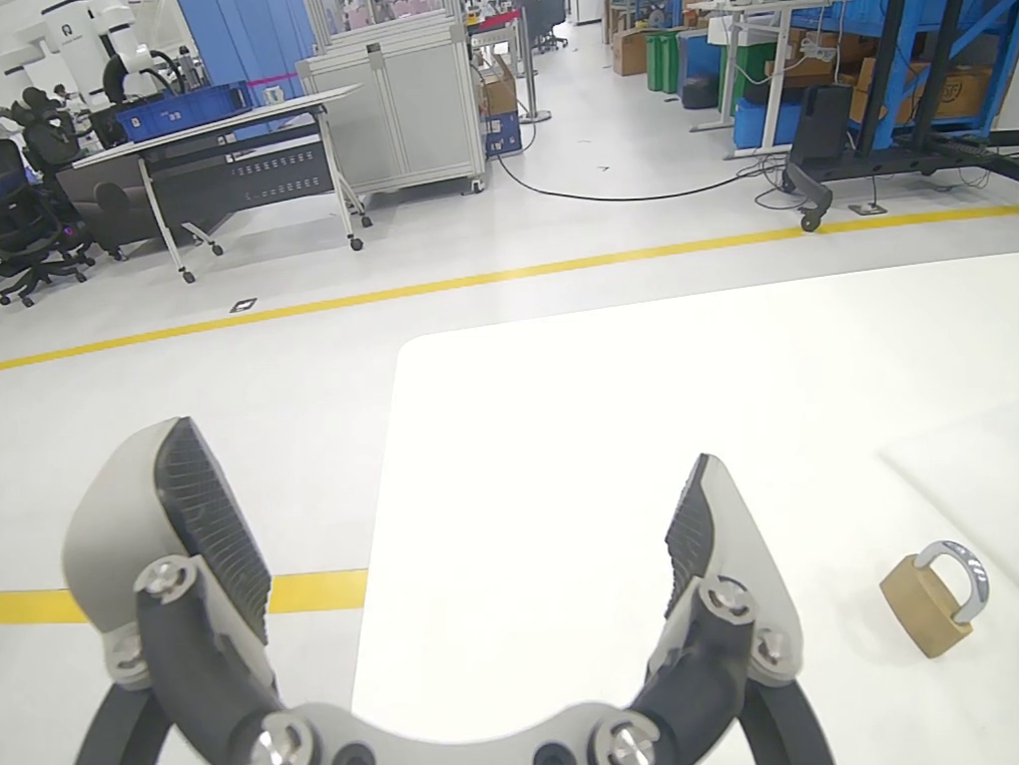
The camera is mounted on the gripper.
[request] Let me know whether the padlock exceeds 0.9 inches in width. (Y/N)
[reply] Y
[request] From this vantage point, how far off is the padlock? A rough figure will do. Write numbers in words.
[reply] nine inches
